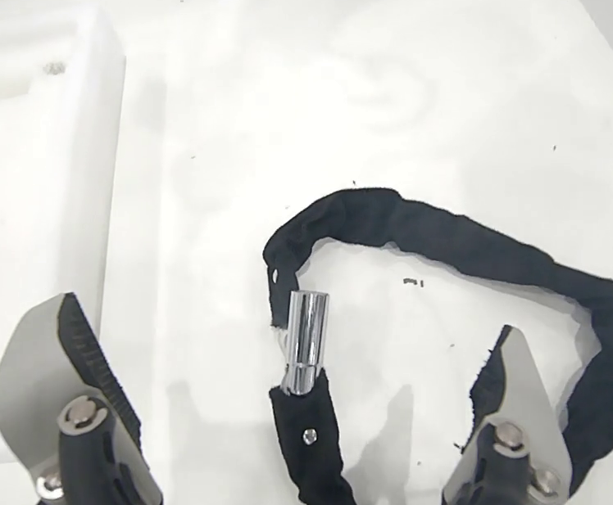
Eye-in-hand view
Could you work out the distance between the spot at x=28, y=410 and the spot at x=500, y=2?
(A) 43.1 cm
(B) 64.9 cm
A
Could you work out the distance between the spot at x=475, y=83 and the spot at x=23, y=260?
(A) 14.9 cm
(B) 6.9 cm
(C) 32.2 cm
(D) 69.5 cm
C
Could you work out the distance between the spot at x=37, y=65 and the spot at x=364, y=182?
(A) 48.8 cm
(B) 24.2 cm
B
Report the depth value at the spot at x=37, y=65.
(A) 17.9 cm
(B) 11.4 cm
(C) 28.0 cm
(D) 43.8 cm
C
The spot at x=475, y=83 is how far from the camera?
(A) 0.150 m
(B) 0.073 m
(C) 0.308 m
C
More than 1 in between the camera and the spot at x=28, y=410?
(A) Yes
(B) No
A
